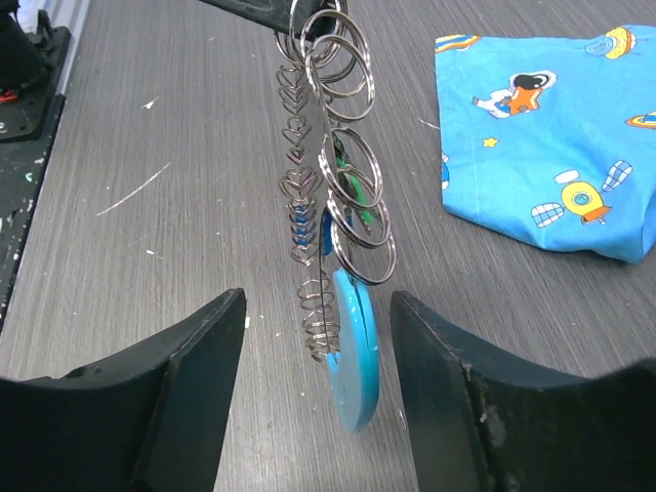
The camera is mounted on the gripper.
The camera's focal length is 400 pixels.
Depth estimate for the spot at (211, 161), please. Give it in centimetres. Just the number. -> 37.7
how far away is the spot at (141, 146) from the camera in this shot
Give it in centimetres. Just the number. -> 39.8
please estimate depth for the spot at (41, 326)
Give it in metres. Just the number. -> 0.308
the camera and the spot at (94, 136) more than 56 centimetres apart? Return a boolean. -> False
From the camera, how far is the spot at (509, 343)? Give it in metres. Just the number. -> 0.264
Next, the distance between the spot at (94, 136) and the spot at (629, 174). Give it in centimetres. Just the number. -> 46.8
